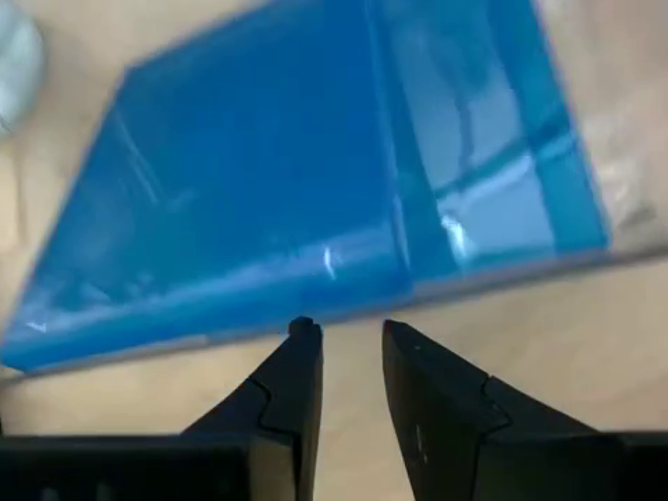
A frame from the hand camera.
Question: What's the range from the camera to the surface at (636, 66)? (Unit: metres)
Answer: Maybe 0.185 m.

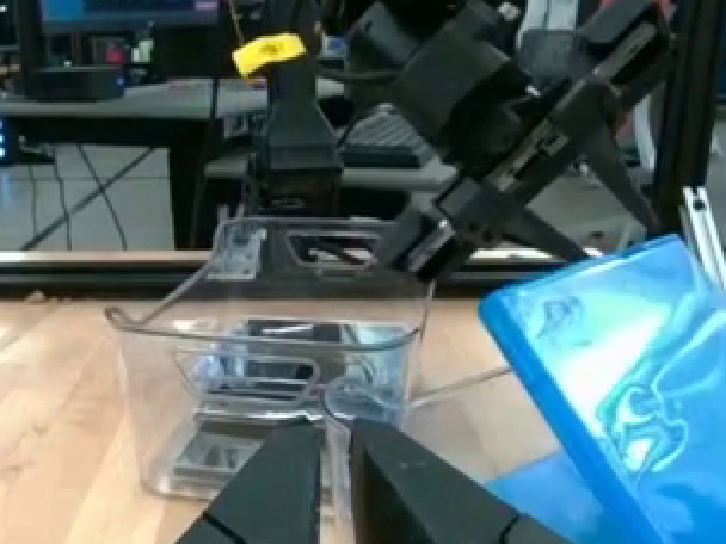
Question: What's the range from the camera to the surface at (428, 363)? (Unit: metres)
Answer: Maybe 0.617 m.

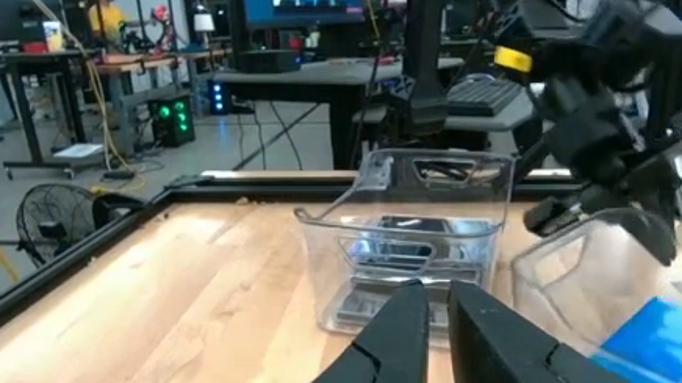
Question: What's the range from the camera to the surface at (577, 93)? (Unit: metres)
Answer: Maybe 0.431 m.

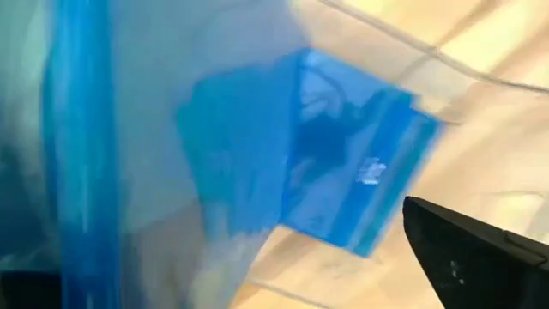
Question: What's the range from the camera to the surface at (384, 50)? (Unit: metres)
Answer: Maybe 0.239 m.

